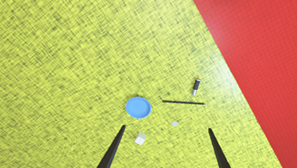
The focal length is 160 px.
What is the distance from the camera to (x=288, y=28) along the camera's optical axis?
109.2 cm

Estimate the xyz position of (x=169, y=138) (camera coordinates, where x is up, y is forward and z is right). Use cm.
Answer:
(-18.3, 55.1, 7.6)

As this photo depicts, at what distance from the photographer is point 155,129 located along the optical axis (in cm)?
54.4

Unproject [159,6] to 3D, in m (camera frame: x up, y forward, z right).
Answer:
(0.192, 0.396, 0.031)

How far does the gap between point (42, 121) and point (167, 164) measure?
1.459 ft

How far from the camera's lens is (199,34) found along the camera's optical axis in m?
0.406

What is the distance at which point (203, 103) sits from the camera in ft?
1.566

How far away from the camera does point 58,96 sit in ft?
1.777

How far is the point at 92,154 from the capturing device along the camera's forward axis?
0.621m

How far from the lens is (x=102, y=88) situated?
510 mm

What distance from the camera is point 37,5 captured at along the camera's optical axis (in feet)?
1.450

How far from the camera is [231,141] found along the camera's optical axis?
1.715 feet

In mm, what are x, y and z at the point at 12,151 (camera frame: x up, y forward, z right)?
(-238, 661, -468)
